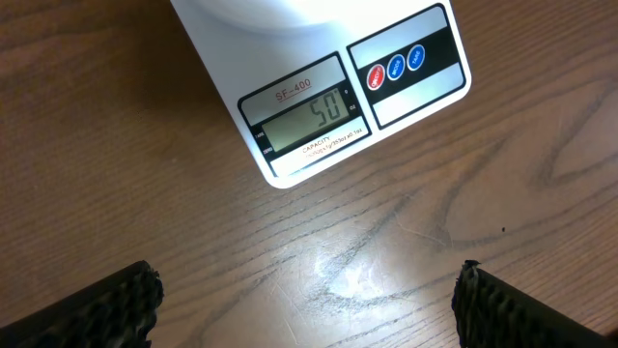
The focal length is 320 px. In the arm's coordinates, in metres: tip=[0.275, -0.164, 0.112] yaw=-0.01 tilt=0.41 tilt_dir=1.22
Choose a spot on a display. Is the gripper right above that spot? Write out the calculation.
Display: at (323, 111)
Spot straight below the gripper: (284, 211)
Offset right in the image ~ 0.021 m
Offset up in the image ~ 0.064 m
Image right, in the arm's axes = (cos(yaw), sin(yaw)) = (cos(-0.01), sin(-0.01)) = (1.000, -0.010)
Image up, in the arm's axes = (-sin(yaw), cos(yaw)) = (0.010, 1.000)
Move = offset right * image right + offset up * image up = 0.021 * (1.000, -0.010) + 0.064 * (0.010, 1.000) = (0.022, 0.064) m
Target = tip + move = (0.275, -0.164) + (0.022, 0.064) = (0.297, -0.100) m
Distance to move = sqrt(0.022**2 + 0.064**2) = 0.068 m
Lined up (within 0.02 m)? 0.068 >= 0.02, so no
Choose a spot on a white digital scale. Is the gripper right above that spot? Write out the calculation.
White digital scale: at (333, 71)
Spot straight below the gripper: (284, 211)
Offset right in the image ~ 0.027 m
Offset up in the image ~ 0.088 m
Image right, in the arm's axes = (cos(yaw), sin(yaw)) = (cos(-0.01), sin(-0.01)) = (1.000, -0.010)
Image up, in the arm's axes = (-sin(yaw), cos(yaw)) = (0.010, 1.000)
Move = offset right * image right + offset up * image up = 0.027 * (1.000, -0.010) + 0.088 * (0.010, 1.000) = (0.028, 0.088) m
Target = tip + move = (0.275, -0.164) + (0.028, 0.088) = (0.303, -0.076) m
Distance to move = sqrt(0.028**2 + 0.088**2) = 0.092 m
Lined up (within 0.02 m)? 0.092 >= 0.02, so no
